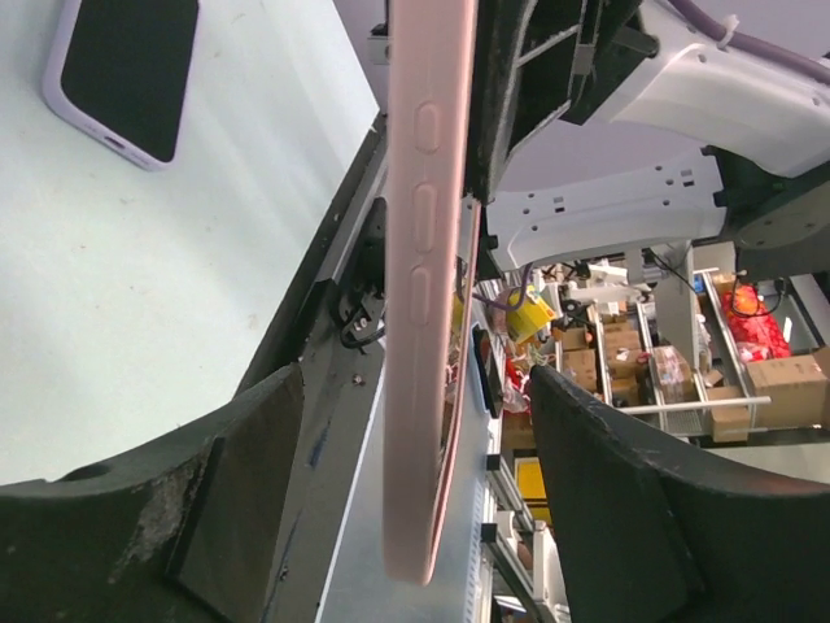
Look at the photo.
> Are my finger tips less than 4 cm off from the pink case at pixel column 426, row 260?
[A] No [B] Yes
A
